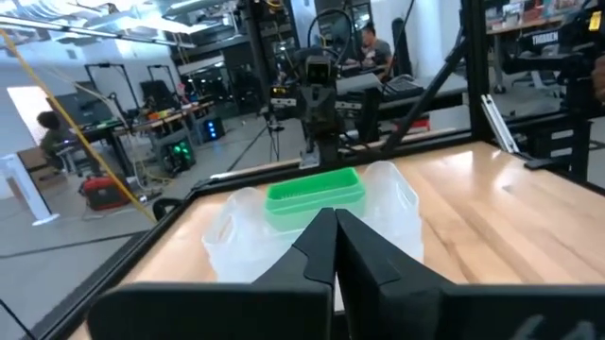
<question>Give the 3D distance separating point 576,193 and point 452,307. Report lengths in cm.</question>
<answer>Straight line: 54.5 centimetres.</answer>
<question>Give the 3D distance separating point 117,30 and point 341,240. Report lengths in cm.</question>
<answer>Straight line: 532.8 centimetres.</answer>
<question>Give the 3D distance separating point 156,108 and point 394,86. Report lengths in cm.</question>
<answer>Straight line: 380.4 centimetres.</answer>
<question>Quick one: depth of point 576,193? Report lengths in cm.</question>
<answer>Looks like 43.4 centimetres.</answer>
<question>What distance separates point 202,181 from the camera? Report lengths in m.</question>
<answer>0.867 metres.</answer>
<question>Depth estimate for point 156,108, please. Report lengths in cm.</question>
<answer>Roughly 414.2 centimetres from the viewpoint.</answer>
